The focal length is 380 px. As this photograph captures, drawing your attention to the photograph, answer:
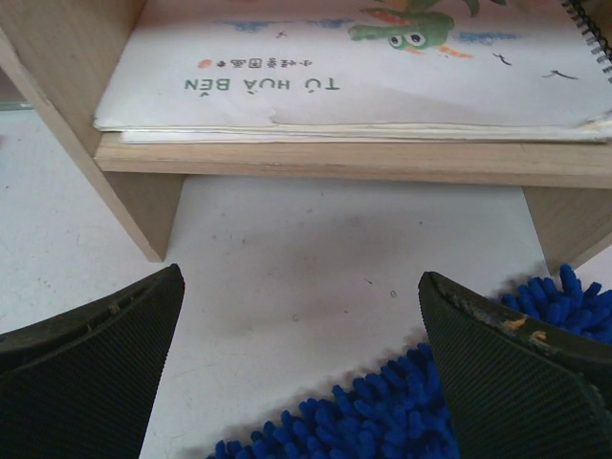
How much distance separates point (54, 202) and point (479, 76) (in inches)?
13.68

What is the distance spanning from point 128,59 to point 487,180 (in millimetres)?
214

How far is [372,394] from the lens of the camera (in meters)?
0.241

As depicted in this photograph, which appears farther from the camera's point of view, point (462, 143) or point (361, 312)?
point (361, 312)

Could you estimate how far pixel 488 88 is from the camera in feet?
0.664

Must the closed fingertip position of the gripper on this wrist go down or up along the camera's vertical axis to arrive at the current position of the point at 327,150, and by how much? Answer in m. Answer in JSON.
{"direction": "up", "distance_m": 0.061}

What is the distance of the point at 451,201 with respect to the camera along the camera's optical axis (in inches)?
13.34

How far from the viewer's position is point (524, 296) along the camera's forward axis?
272 millimetres

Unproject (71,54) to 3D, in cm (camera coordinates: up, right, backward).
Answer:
(8.5, -11.1, -17.8)

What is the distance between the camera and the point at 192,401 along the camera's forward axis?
252mm

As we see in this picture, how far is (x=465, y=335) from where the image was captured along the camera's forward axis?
110 mm

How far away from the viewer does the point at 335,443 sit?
8.33 inches

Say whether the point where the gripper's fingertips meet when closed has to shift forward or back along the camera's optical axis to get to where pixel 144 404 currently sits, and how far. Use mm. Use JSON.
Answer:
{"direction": "back", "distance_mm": 34}

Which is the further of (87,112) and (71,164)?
(71,164)

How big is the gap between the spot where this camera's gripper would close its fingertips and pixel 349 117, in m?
0.093

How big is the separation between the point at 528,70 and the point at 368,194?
0.159 m

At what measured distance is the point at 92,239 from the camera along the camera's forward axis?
0.315 m

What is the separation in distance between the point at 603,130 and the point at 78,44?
0.265 m

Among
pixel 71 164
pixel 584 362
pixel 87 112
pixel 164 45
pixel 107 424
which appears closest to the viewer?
pixel 584 362

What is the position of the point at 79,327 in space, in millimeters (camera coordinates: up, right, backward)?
(-21, -51, -85)

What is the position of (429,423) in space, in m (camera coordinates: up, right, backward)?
(-0.107, 0.071, -0.213)

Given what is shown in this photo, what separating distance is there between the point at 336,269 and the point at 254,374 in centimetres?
10.0

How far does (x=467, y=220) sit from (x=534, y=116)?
0.146 metres

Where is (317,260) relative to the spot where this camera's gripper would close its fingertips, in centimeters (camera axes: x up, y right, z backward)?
(-0.4, 1.2, -15.8)

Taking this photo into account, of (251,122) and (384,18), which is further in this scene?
(384,18)

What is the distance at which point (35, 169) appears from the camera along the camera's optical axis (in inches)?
13.87

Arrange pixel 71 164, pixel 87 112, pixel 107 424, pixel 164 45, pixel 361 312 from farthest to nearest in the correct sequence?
pixel 71 164
pixel 361 312
pixel 164 45
pixel 87 112
pixel 107 424
